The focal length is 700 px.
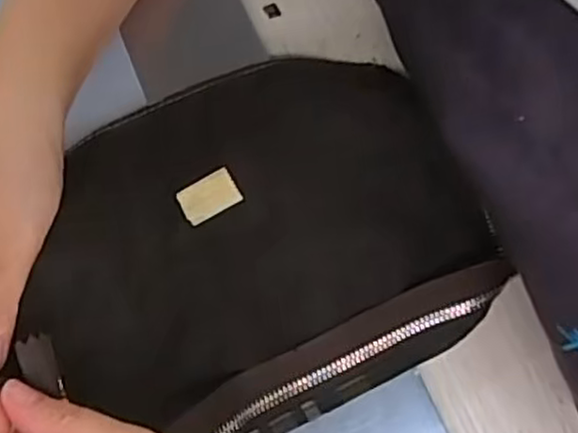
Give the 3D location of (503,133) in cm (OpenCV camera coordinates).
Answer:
(8.4, -3.4, 28.9)

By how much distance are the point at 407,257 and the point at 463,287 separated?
1.11 inches

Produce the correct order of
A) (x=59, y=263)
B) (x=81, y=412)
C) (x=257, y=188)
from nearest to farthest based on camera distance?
(x=81, y=412), (x=59, y=263), (x=257, y=188)

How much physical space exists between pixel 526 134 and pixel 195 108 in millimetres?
150

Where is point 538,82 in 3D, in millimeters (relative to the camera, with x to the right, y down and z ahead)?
(92, -51, 274)

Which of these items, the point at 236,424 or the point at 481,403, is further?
the point at 481,403

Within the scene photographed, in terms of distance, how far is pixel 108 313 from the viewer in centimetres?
31.4

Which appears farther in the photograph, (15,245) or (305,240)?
(305,240)

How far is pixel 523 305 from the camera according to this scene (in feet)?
1.162

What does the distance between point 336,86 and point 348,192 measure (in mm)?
53

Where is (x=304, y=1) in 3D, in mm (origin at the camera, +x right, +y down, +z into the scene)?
(9, -117, 374)

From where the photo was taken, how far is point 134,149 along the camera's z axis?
332 millimetres

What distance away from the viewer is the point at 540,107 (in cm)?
27.6

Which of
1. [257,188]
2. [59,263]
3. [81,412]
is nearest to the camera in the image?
[81,412]

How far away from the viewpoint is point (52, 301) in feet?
1.001

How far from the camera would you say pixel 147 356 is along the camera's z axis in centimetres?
31.4

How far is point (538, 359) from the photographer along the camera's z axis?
35.7 centimetres

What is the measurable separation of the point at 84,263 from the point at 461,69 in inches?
7.26

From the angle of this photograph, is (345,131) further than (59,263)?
Yes

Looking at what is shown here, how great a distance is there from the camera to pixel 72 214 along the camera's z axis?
0.317 meters

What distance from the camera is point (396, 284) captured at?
0.345 meters

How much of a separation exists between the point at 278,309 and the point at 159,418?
0.073 m
